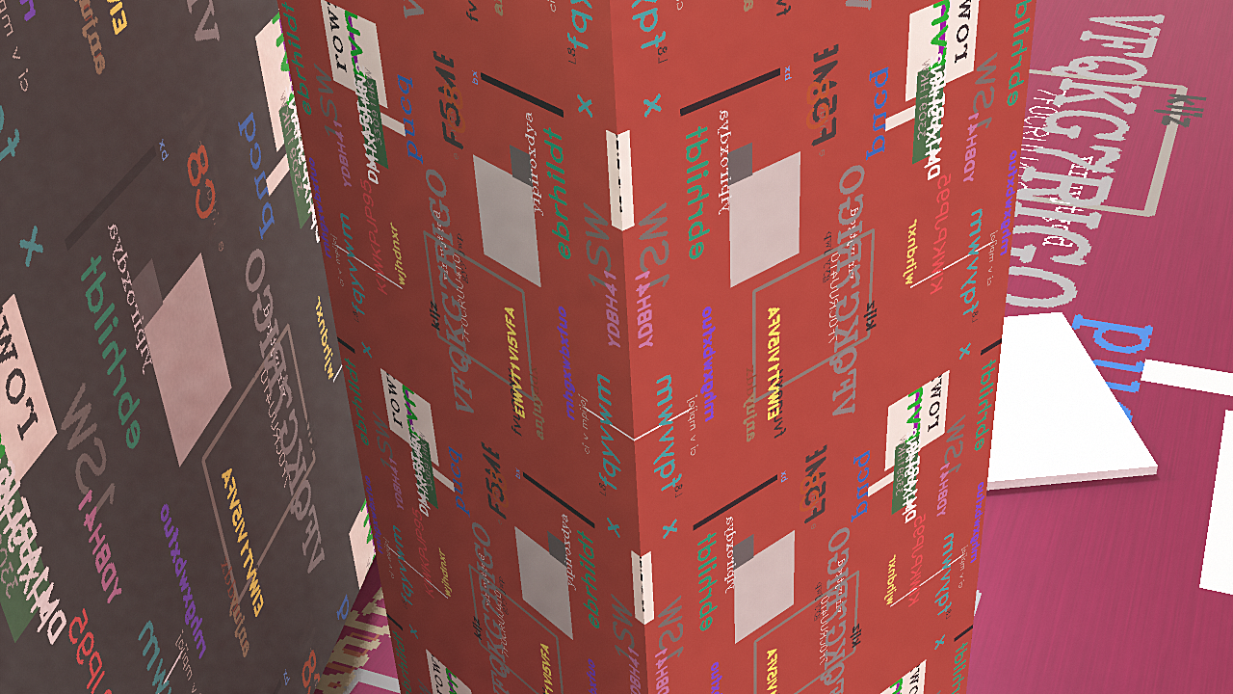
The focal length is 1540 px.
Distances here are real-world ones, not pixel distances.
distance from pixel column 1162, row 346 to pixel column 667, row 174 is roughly 11.3 in
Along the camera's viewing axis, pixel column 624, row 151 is 6.2 in out.
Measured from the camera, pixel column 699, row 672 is 8.0 in away.
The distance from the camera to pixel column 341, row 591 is 13.1 in.
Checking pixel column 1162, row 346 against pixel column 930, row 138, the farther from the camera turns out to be pixel column 1162, row 346.
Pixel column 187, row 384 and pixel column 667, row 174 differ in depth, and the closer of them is pixel column 667, row 174.
